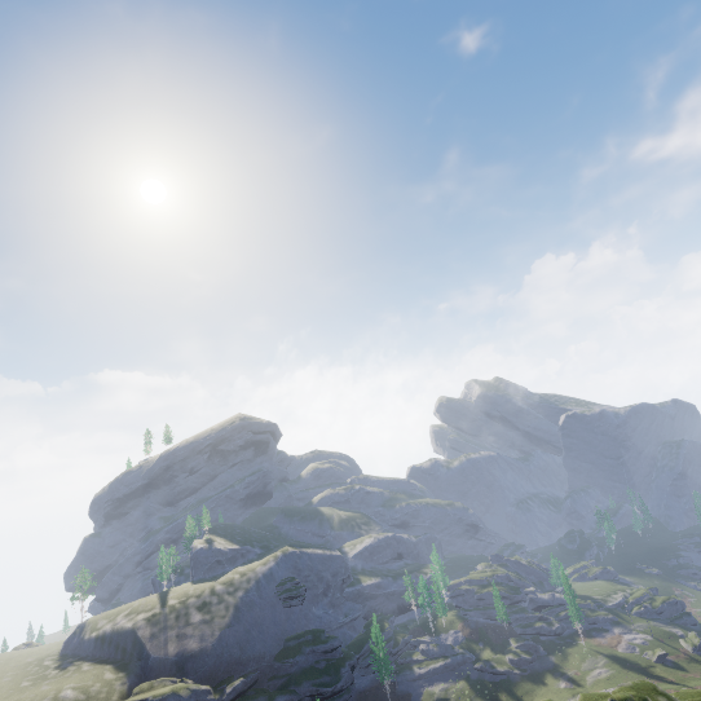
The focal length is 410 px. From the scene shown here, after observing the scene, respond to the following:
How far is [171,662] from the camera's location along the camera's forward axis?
268 ft

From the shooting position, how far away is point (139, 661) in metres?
82.9

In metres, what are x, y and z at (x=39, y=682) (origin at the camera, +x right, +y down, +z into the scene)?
(-57.44, 62.35, 80.37)

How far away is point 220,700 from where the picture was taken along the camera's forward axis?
7574 centimetres

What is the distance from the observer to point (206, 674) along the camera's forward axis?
265 ft

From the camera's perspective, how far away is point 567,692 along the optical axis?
259 ft

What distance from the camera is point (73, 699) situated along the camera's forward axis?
73319mm

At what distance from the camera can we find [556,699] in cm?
7806

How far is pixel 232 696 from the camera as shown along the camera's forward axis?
76706 millimetres

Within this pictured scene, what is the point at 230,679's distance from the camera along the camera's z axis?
79717 millimetres
